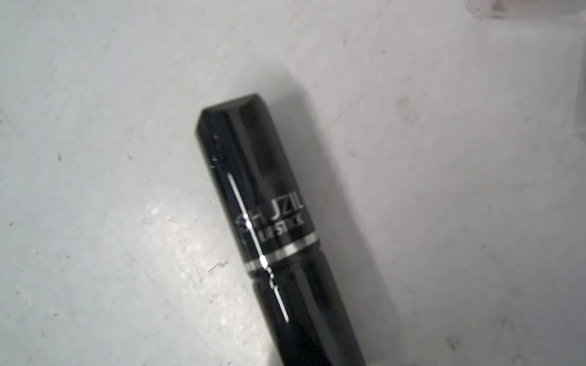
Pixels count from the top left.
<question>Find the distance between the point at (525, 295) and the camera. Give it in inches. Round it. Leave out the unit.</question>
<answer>3</answer>
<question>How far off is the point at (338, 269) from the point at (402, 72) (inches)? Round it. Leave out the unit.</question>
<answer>2</answer>
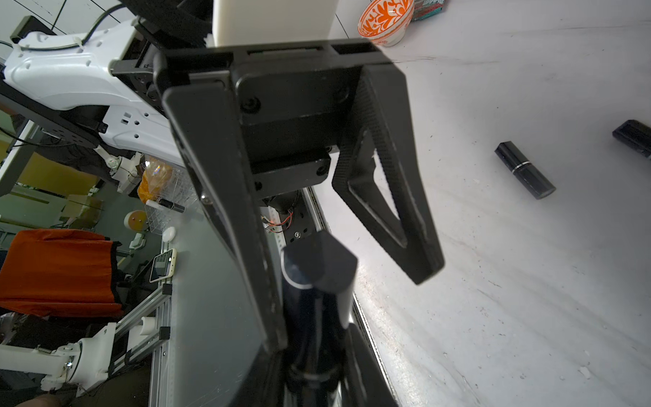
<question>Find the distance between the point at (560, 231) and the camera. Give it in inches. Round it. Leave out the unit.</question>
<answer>11</answer>
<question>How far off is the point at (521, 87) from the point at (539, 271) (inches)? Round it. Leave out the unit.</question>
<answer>9</answer>
